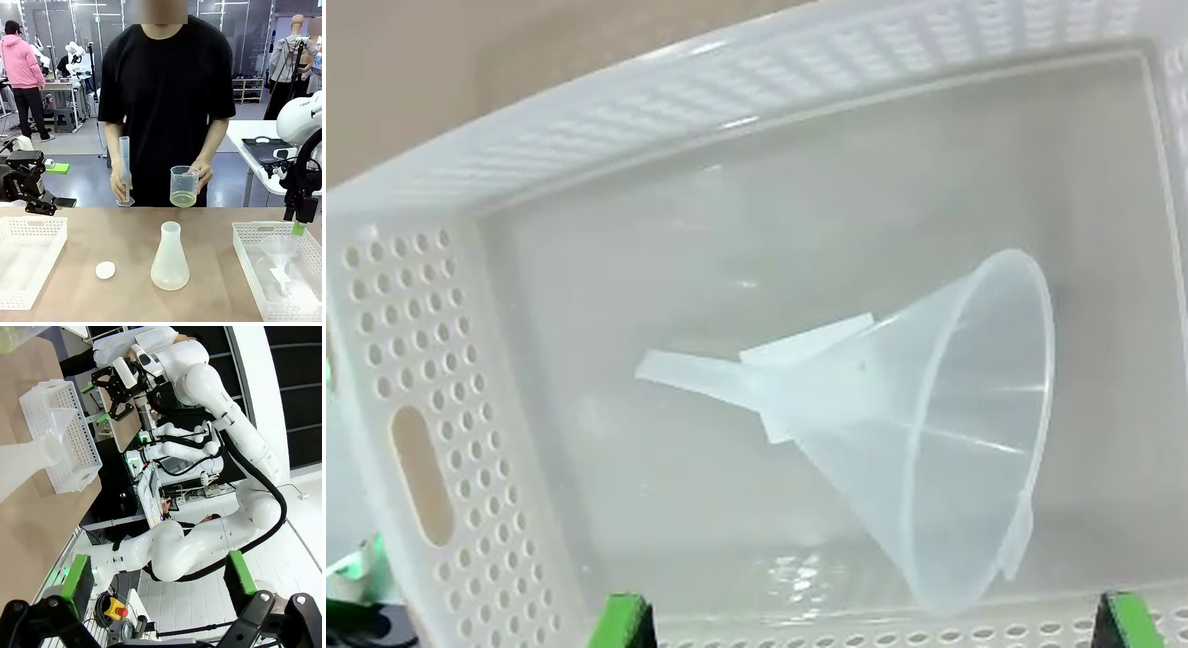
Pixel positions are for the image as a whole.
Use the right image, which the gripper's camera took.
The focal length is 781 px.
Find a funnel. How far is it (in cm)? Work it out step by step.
Position in the image: (932, 425)
Opposite edges: (840, 324), (920, 604)
Span in pixels = √((920 − 840)² + (604 − 324)²) = 291 px
Real span ≈ 10.8 cm
Distance = focal length × real span / span in pixels = 781 × 10.8 / 291 = 29.0 cm
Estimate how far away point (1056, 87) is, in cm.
22.6
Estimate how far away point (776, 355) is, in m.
0.27
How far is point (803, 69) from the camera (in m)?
0.20
